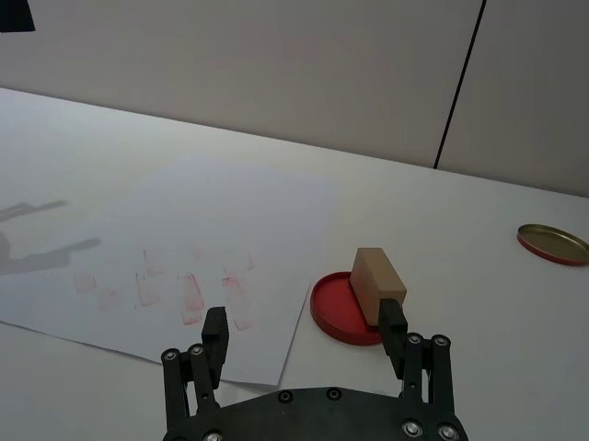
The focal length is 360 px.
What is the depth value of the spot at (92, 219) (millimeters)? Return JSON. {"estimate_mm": 327}
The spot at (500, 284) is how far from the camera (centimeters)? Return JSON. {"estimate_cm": 29.9}
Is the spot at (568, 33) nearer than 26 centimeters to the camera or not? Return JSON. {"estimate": false}
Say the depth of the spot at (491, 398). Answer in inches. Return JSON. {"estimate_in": 8.1}
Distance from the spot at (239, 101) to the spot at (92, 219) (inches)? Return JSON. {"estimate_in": 12.3}
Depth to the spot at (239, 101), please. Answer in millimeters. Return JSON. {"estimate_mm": 559}
